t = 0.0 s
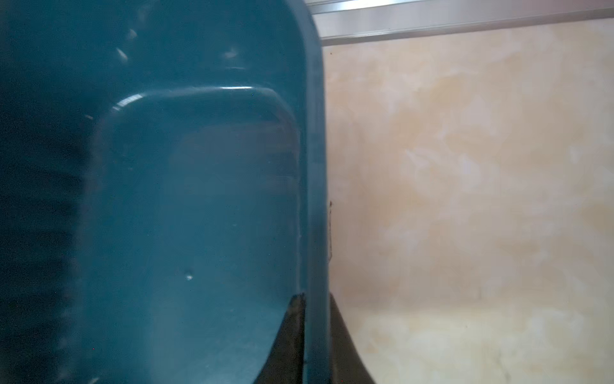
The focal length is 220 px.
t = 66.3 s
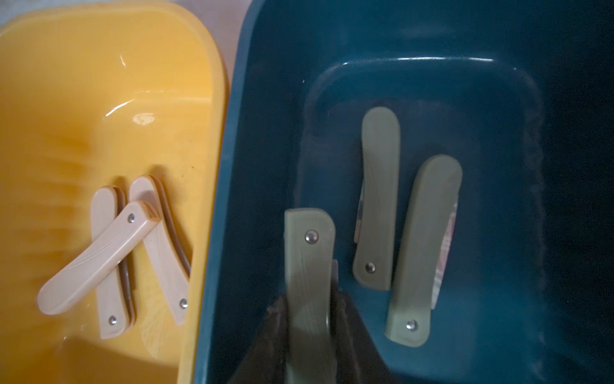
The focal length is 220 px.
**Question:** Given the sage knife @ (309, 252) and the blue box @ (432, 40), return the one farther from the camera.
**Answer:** blue box

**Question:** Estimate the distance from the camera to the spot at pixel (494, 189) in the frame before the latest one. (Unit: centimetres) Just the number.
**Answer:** 11.7

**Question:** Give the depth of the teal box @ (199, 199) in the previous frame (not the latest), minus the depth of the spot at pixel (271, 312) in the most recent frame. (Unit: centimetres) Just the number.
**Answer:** 4.8

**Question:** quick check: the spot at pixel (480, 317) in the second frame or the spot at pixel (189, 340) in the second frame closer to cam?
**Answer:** spot at pixel (189, 340) in the second frame

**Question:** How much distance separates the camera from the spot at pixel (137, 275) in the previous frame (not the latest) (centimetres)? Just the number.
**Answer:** 13.0

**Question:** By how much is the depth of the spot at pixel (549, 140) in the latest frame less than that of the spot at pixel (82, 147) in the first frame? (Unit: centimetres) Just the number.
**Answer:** 2.6

